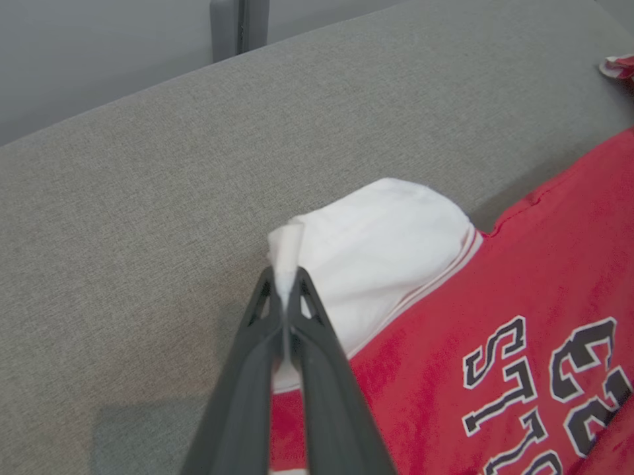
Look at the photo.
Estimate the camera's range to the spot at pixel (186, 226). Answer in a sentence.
The z-distance from the camera to the spot at pixel (186, 226) is 20.7 cm.
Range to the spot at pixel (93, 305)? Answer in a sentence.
The spot at pixel (93, 305) appears at a camera distance of 17.7 cm.
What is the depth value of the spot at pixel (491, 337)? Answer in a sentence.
The spot at pixel (491, 337) has a depth from the camera of 22.1 cm.
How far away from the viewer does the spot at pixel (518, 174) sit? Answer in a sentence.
The camera is separated from the spot at pixel (518, 174) by 29.5 cm.
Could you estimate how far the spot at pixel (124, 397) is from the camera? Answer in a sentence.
The spot at pixel (124, 397) is at a depth of 16.4 cm.
